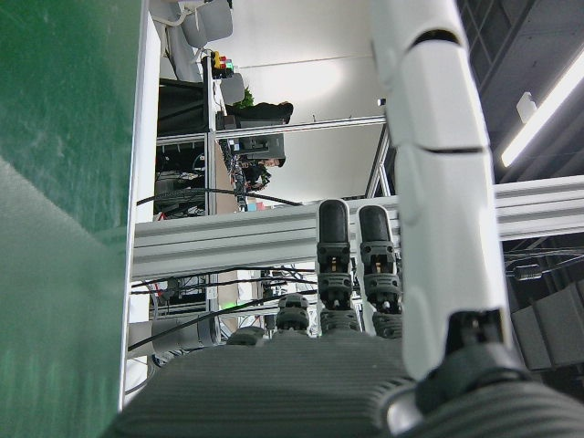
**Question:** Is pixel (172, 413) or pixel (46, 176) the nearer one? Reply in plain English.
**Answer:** Out of pixel (172, 413) and pixel (46, 176), closest to the camera is pixel (172, 413).

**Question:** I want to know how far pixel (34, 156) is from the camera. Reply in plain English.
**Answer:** Seen from the camera, pixel (34, 156) lies at a depth of 203 mm.

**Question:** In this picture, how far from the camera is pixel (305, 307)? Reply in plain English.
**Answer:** The camera sees pixel (305, 307) at a depth of 213 mm.

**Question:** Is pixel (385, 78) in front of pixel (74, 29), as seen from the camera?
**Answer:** yes

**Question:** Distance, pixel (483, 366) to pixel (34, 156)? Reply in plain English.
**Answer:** The estimated distance from pixel (34, 156) to pixel (483, 366) is 214 mm.

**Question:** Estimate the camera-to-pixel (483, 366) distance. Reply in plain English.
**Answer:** Pixel (483, 366) lies at roughly 64 mm from the camera.

